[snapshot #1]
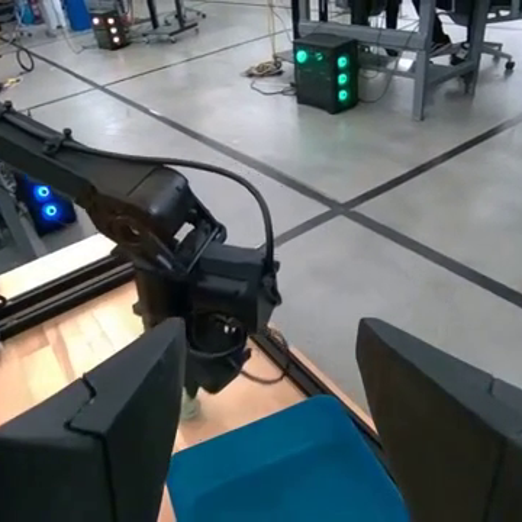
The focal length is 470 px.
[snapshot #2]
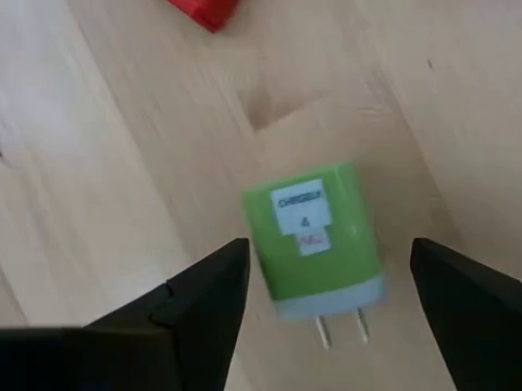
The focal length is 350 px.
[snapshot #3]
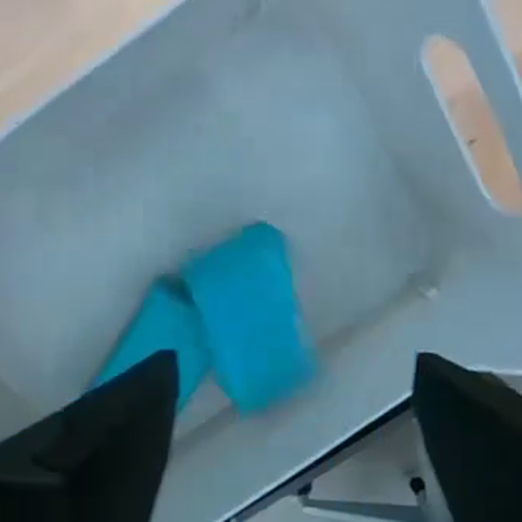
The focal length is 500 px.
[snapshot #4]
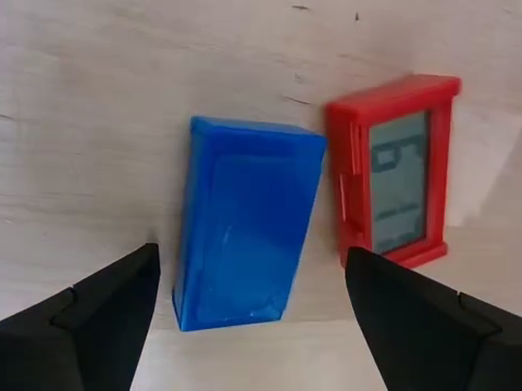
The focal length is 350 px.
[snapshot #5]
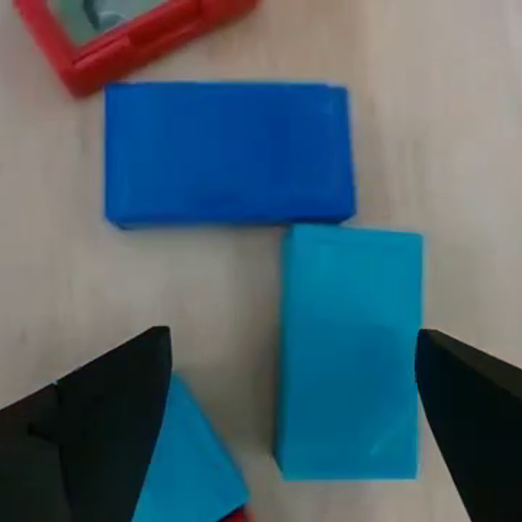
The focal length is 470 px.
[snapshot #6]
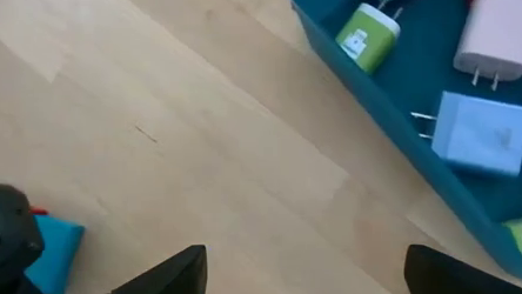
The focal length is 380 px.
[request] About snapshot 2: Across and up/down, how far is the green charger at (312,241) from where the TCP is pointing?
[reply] Left 8 mm and up 9 mm
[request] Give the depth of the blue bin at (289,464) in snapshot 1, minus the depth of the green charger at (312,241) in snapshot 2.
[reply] 402 mm
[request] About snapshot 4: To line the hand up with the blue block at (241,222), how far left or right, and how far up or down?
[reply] Left 4 mm and up 17 mm
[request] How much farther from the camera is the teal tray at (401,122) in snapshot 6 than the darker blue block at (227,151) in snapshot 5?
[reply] 103 mm
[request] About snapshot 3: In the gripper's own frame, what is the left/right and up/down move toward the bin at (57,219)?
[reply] Left 82 mm and up 14 mm
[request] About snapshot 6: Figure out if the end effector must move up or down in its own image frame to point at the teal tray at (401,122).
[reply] Up
